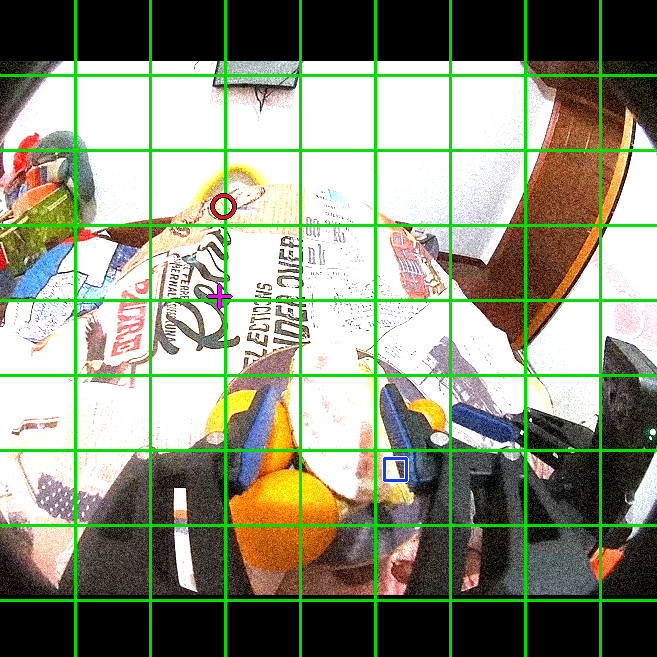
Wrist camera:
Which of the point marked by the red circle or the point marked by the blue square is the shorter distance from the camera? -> The point marked by the blue square.
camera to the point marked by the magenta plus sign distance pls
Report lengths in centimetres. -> 31.4 cm.
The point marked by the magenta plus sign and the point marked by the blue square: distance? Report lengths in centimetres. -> 29.1 cm.
